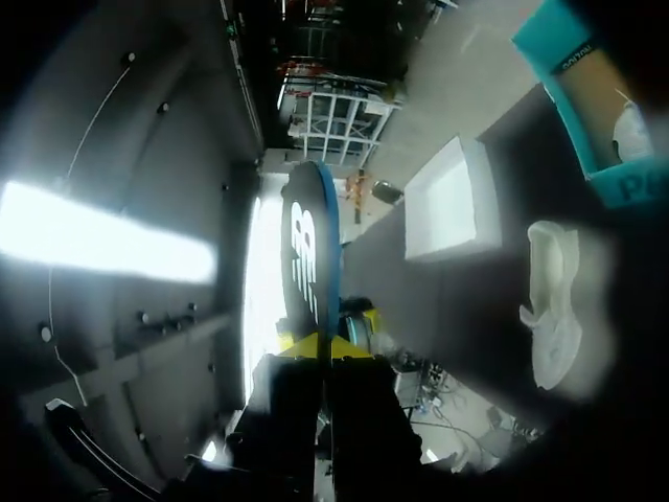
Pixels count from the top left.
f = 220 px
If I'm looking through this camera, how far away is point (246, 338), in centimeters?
~451.7 cm
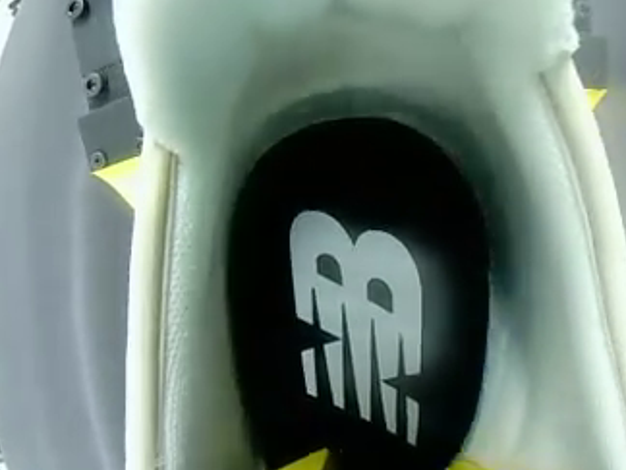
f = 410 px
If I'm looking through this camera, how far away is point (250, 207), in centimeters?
~10.8 cm
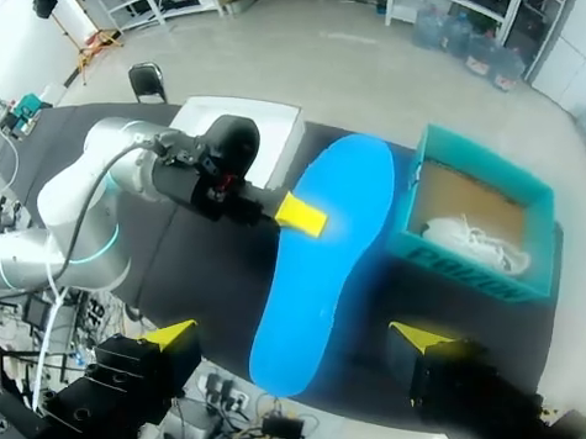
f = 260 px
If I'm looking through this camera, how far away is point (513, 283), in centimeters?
~37.2 cm
